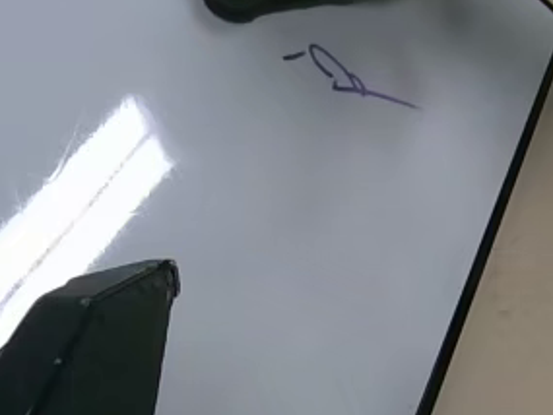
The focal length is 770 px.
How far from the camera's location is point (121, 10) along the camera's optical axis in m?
0.24

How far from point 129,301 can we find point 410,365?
0.15 metres

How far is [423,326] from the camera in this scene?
0.23 meters

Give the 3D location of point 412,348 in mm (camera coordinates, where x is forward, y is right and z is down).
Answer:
(228, 41, 43)

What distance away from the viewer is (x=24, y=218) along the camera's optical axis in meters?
0.20

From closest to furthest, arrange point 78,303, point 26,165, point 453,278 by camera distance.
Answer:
1. point 78,303
2. point 26,165
3. point 453,278

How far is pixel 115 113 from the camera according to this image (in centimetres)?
22.2

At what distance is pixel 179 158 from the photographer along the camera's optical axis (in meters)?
0.23

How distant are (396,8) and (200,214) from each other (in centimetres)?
13.0

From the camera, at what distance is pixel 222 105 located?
9.43 inches

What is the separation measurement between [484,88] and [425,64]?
1.09 inches

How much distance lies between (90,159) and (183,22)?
6.2cm

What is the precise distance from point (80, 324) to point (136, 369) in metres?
0.02

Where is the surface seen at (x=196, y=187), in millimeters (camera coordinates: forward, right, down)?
(223, -22, -6)

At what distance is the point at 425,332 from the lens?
0.23m

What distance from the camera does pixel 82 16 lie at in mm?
232

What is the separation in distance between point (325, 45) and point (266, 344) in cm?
11.4

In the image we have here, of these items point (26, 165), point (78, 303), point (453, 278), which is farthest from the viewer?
point (453, 278)

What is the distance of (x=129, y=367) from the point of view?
0.09 metres

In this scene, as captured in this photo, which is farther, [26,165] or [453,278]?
[453,278]

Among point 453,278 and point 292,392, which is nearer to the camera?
point 292,392

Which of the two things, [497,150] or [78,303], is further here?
[497,150]

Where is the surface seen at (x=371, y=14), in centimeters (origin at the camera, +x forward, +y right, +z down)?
(28.8, 3.6, -7.3)
